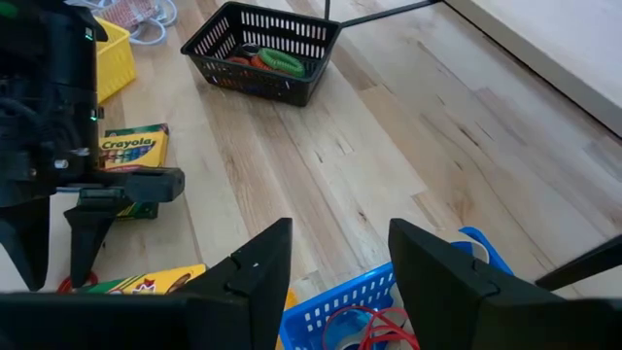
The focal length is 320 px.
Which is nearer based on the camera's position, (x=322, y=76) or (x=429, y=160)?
(x=429, y=160)

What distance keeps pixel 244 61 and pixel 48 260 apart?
28.3 centimetres

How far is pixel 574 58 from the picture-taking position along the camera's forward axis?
0.188 meters

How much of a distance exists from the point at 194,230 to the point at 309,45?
26.5cm

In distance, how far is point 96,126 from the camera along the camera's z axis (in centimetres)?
24.4

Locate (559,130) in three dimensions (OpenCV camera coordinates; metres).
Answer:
(0.277, -0.050, 0.349)

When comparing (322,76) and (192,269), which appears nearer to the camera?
(192,269)

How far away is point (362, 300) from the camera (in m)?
0.221

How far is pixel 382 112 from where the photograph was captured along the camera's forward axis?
366 mm

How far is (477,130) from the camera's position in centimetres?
35.0

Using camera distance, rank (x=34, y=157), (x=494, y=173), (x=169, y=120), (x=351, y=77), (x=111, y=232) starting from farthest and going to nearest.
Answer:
1. (x=351, y=77)
2. (x=169, y=120)
3. (x=494, y=173)
4. (x=111, y=232)
5. (x=34, y=157)

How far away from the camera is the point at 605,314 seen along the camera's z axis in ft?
0.116

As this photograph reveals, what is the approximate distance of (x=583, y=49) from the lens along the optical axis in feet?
0.633

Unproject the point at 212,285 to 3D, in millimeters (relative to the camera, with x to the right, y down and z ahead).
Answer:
(-19, 21, 61)

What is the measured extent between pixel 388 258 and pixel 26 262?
0.281 meters

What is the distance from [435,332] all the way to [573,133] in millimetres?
386

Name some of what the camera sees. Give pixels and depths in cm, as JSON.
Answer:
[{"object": "black bin", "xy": [267, 49], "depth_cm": 38.3}, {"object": "blue bin", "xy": [364, 301], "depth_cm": 22.5}]

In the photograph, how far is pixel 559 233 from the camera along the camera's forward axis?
0.281 metres
